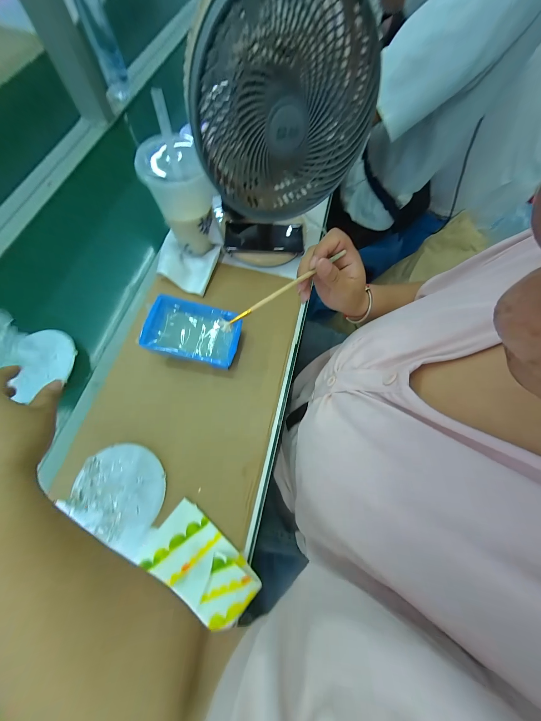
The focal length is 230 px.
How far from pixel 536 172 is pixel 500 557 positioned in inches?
48.46

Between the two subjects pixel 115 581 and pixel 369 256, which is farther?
pixel 369 256

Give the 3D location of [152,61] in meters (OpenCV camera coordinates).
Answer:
(-0.406, -1.024, 0.796)

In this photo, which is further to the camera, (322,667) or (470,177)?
(470,177)

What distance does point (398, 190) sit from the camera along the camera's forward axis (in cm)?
65.7

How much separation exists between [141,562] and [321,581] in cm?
28.9

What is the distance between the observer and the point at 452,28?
346 mm

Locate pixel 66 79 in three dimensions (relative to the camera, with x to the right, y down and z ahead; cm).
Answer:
(-53.0, -73.1, 60.5)

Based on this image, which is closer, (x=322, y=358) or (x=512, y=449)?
(x=512, y=449)

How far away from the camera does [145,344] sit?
1.168 ft

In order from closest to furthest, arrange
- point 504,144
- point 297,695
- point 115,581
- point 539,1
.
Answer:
point 297,695 < point 115,581 < point 539,1 < point 504,144

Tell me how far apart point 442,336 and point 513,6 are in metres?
0.509

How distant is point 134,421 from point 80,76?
0.874 meters

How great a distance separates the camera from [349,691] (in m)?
0.106

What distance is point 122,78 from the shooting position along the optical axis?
2.252 ft

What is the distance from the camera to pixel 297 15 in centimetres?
24.7

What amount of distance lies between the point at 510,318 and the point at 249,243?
71.9 centimetres

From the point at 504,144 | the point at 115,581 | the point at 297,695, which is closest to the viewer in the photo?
the point at 297,695

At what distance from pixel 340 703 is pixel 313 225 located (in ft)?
2.125

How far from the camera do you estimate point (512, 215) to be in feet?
1.969

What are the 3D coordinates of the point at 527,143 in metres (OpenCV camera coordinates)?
(0.811, -0.684, 0.733)

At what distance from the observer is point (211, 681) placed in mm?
144

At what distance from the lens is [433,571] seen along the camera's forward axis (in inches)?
4.88
